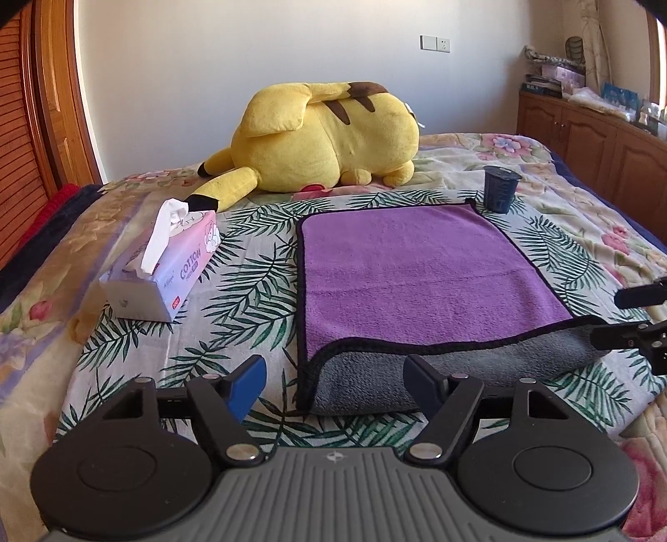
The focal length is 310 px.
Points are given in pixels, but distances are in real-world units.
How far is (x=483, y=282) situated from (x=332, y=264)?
16.4 centimetres

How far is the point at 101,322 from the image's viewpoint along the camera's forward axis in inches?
10.96

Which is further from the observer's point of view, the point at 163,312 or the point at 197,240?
the point at 197,240

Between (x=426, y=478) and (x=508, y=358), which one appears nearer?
(x=426, y=478)

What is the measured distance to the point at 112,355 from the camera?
244 mm

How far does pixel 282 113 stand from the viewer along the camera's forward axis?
473 mm

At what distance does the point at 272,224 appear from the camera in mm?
432

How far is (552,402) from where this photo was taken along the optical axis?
72 millimetres

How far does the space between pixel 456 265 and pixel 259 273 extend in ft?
0.723

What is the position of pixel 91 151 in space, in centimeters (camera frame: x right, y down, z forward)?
(-132.4, -74.5, 116.0)

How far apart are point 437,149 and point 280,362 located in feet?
2.541

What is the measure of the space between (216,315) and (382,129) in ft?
1.511

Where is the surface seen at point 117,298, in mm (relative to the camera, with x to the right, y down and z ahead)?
(-229, 10, 265)

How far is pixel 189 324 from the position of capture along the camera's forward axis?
279 millimetres

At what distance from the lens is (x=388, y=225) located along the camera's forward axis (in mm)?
404

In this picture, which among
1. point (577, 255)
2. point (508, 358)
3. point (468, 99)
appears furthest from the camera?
point (468, 99)

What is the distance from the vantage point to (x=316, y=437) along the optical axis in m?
0.190
